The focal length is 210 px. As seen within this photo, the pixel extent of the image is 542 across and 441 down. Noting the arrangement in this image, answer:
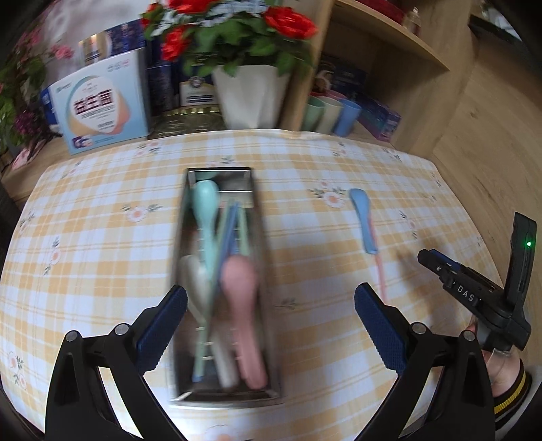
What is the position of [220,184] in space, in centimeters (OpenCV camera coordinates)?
(-7.3, -6.1, 30.0)

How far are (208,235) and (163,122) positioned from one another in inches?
17.57

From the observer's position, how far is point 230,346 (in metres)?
0.184

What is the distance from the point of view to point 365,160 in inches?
17.68

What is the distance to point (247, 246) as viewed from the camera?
0.830 feet

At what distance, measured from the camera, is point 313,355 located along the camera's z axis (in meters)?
0.190

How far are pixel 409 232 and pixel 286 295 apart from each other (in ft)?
0.881

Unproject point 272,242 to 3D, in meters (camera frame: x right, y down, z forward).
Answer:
(0.004, 0.022, 0.272)

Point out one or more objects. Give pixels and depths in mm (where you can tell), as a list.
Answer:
- pink spoon (238,281): 206 mm
- teal spoon (205,200): 276 mm
- light-blue box (101,108)
- cream spoon (192,275): 208 mm
- steel tray (219,170): 283 mm

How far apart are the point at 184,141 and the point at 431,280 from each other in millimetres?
541

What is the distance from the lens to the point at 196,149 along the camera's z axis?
0.372 meters

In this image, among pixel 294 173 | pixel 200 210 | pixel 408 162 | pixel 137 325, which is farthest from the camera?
pixel 408 162

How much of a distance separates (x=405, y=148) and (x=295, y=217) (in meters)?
0.548

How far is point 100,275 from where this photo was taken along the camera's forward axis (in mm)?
196

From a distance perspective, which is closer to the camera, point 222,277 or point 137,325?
point 137,325

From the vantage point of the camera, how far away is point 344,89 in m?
0.610

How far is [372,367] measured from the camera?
7.21 inches

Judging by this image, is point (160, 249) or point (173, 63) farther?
point (173, 63)
